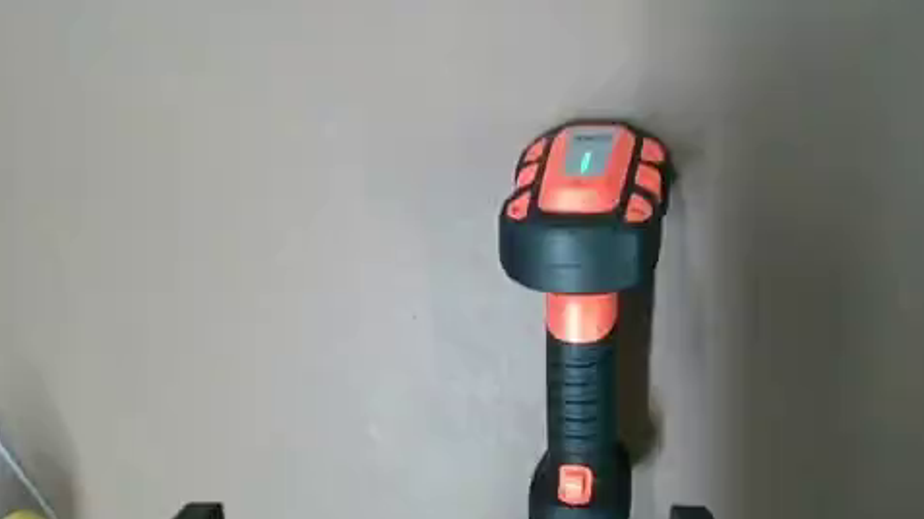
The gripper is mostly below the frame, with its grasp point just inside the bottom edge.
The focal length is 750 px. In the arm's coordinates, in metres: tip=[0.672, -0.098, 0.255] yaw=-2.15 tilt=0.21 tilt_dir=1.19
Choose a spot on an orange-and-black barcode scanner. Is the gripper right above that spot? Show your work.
Orange-and-black barcode scanner: at (582, 320)
Where the gripper would land: (563, 318)
Gap right in the picture ≈ 0.008 m
Gap up in the picture ≈ -0.001 m
Picture right, in the arm's axes = (cos(yaw), sin(yaw)) = (cos(-2.15), sin(-2.15)) = (-0.547, -0.837)
Picture up, in the arm's axes = (-sin(yaw), cos(yaw)) = (0.837, -0.547)
Move = gap right * picture right + gap up * picture up = 0.008 * (-0.547, -0.837) + (-0.001) * (0.837, -0.547) = (-0.005, -0.006) m
New position = tip + move = (0.672, -0.098) + (-0.005, -0.006) = (0.667, -0.104) m
Distance to move = sqrt((-0.005)^2 + (-0.006)^2) = 0.008 m
Lined up (within 0.02 m)? 0.008 < 0.02, so yes
